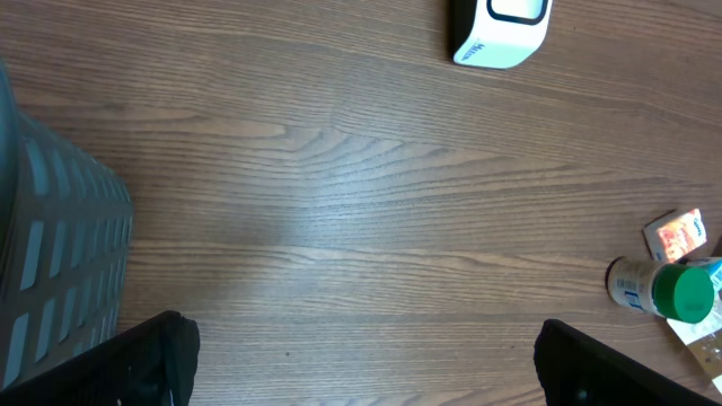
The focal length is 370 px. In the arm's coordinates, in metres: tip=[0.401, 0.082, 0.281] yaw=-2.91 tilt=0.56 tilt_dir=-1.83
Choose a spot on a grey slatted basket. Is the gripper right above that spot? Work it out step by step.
Grey slatted basket: at (43, 258)
Going straight down, the gripper lands at: (279, 243)
Offset right in the image ≈ -0.109 m
Offset up in the image ≈ 0.011 m (measured in the arm's xy plane; from this camera angle, the point appears below the landing spot)
Image right, in the arm's axes = (cos(yaw), sin(yaw)) = (cos(-2.91), sin(-2.91)) = (-0.973, -0.230)
Image up, in the arm's axes = (-sin(yaw), cos(yaw)) = (0.230, -0.973)
Move = offset right × image right + offset up × image up = -0.109 × (-0.973, -0.230) + 0.011 × (0.230, -0.973) = (0.109, 0.014) m
Target = tip + move = (0.401, 0.082) + (0.109, 0.014) = (0.510, 0.096) m
Distance to move = √(0.109² + 0.014²) = 0.110 m
Lined up (within 0.02 m)? 0.110 ≥ 0.02, so no
